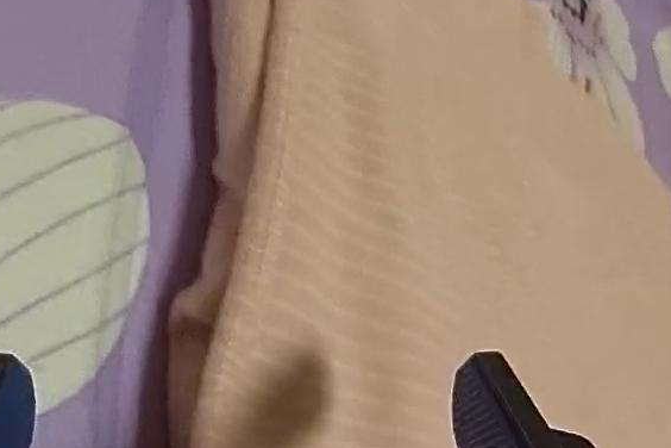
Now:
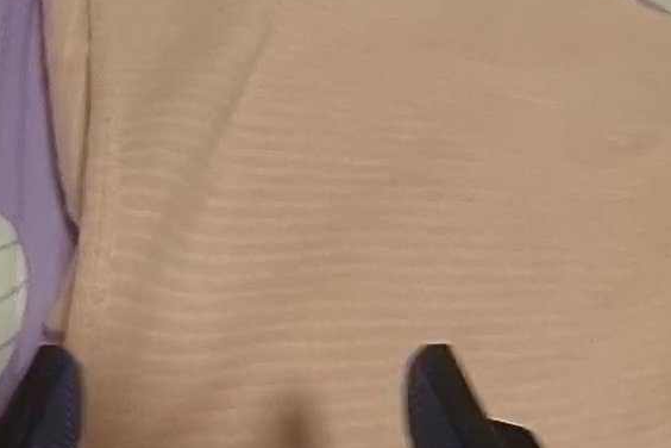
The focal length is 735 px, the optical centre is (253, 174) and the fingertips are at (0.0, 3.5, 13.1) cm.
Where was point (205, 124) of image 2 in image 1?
[350, 108]
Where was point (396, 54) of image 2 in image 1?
[480, 110]
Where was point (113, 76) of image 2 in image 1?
[283, 29]
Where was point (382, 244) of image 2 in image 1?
[451, 293]
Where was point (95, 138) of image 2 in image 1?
[270, 85]
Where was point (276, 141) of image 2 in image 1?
[396, 151]
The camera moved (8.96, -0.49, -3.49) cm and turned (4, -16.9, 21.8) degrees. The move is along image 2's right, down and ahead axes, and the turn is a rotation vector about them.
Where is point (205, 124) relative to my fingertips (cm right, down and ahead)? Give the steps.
Same point in image 1: (350, 108)
Lens distortion: small
With the camera's turn undone = (350, 108) rotated by (-4, 16.9, -21.8) degrees = (554, 79)
Disparity in x = 554 - 205 = 349 px
Pixels from centre = 554 - 253 = 301 px
Depth = (focal length * move right - pixels from centre * move ahead) / disparity = (735 * 8.96 - 301 * (-3.49)) / 349 = (6585.6 - (-1050.49)) / 349 = 7636.09 / 349 = 21.9 cm
Right of the camera = (x - centre x) * depth / focal length = (205 - 253) * 21.9 / 735 = -1.4 cm
Down from the camera = (y - centre y) * depth / focal length = (124 - 174) * 21.9 / 735 = -1.5 cm
Offset = (right, down, depth) - fingertips = (-1.4, -1.5, 21.9) - (0.0, 3.5, 13.1) = (-1.4, -5.0, 8.8) cm
If I closed now, would that point be between the fingertips? no
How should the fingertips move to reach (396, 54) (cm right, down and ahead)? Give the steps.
Same point in image 1: (480, 110)
Lens distortion: small
With the camera's turn undone = (480, 110) rotated by (-4, 16.9, -21.8) degrees = (702, 20)
Disparity in x = 702 - 396 = 306 px
Pixels from centre = 702 - 253 = 449 px
Depth = (focal length * move right - pixels from centre * move ahead) / disparity = (735 * 8.96 - 449 * (-3.49)) / 306 = (6585.6 - (-1567.01)) / 306 = 8152.61 / 306 = 26.6 cm
Right of the camera ≈ 5.3 cm
Down from the camera ≈ -4.5 cm
Offset = (right, down, depth) - fingertips = (5.3, -4.5, 26.6) - (0.0, 3.5, 13.1) = (5.3, -8.0, 13.5) cm
If I closed now, would that point be between the fingertips? no
